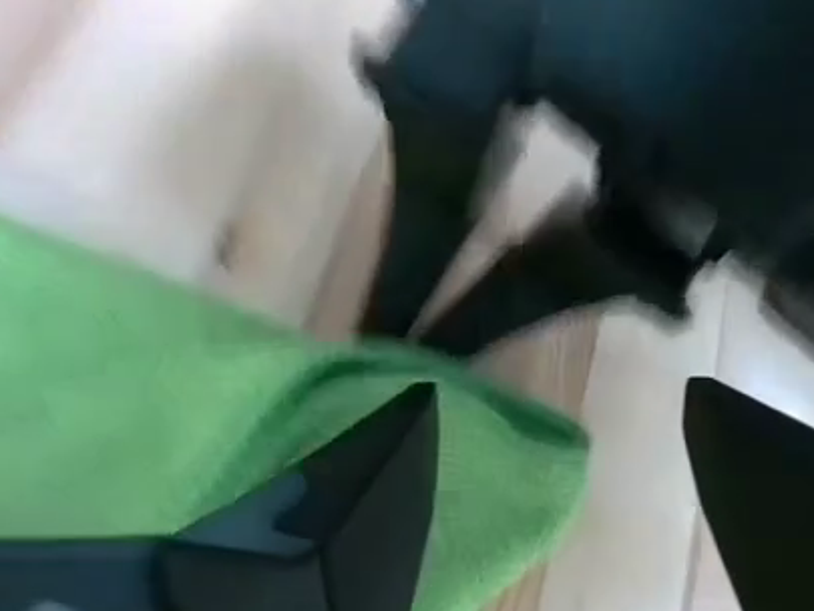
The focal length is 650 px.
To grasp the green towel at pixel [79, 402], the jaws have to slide left.
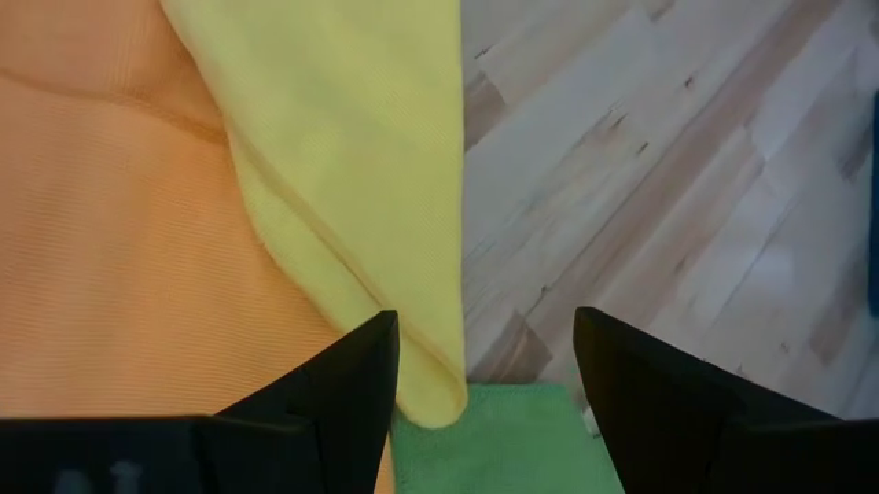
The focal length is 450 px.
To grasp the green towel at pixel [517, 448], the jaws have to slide right.
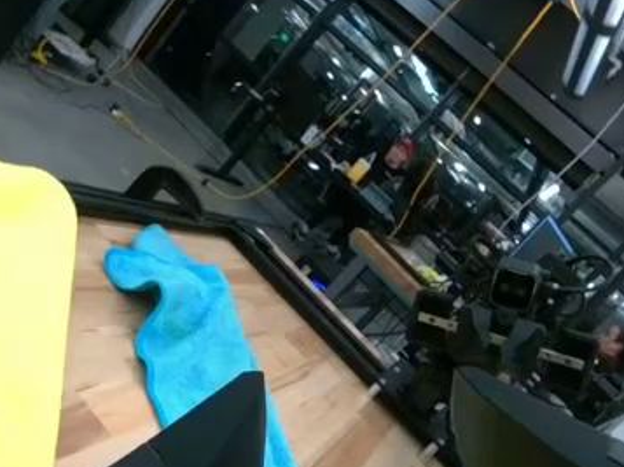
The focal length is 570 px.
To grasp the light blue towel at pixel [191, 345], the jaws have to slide left.
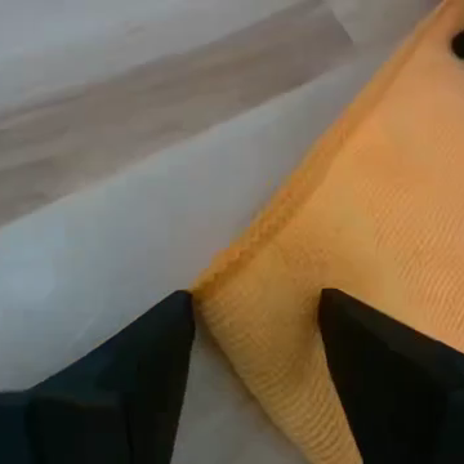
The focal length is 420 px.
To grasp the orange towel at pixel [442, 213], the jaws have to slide right.
